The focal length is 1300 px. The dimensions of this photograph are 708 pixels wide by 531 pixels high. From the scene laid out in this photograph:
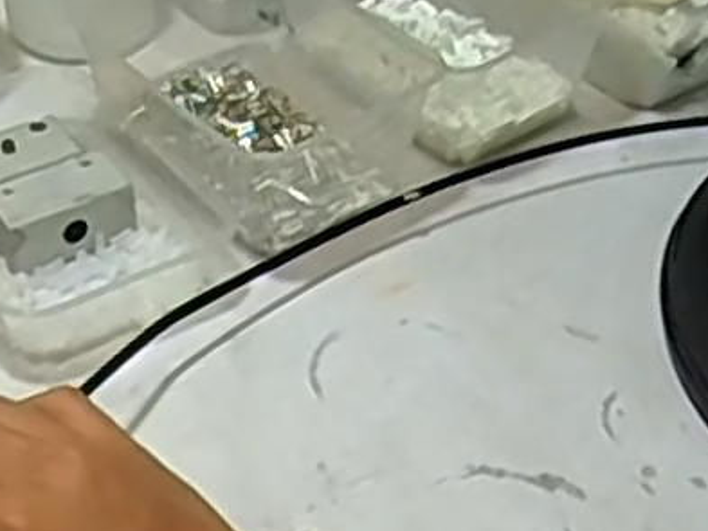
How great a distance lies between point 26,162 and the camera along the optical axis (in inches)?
23.33

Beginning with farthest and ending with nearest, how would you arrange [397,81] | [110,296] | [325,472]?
[397,81] → [110,296] → [325,472]

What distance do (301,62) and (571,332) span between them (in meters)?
0.235

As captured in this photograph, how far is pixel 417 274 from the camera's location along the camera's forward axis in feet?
1.968

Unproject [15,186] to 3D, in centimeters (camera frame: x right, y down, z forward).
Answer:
(-15.5, -3.6, 58.3)

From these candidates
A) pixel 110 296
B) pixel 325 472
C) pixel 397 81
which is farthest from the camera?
pixel 397 81

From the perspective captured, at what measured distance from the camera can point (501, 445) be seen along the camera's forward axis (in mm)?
519

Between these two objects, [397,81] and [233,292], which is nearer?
[233,292]

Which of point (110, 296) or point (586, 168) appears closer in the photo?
point (110, 296)

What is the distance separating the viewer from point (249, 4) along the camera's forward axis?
0.714 m

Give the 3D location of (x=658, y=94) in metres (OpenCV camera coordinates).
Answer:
(0.160, -0.091, 0.701)

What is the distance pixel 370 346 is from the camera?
1.836 feet

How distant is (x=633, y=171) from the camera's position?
668mm

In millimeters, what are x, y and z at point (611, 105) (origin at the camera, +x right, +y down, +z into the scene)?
(136, -85, 702)

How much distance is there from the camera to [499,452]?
516mm

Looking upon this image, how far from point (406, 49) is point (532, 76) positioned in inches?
3.46

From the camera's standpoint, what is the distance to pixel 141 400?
534 mm

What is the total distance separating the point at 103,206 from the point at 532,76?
0.797 ft

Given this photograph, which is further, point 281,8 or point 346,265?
point 281,8

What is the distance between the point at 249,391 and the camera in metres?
0.534

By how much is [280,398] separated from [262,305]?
58 mm

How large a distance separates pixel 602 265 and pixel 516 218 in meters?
0.051

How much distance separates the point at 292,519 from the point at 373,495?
0.107ft
